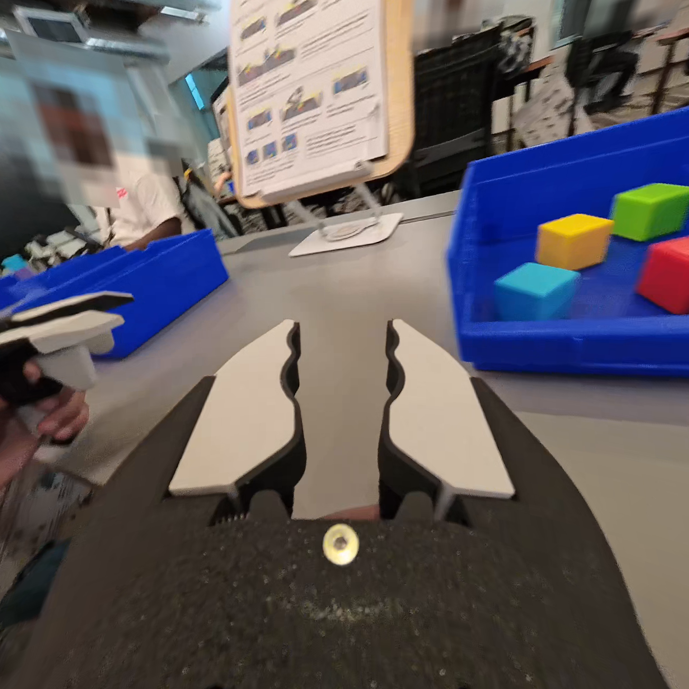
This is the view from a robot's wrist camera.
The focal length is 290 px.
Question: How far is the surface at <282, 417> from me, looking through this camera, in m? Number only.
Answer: 0.078

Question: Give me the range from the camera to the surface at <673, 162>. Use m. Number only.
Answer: 0.300

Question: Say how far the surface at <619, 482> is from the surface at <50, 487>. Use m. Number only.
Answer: 0.900

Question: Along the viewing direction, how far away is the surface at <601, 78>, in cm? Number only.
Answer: 408.2

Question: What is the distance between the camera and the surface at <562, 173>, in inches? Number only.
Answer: 13.4

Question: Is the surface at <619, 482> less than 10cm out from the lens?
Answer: No.

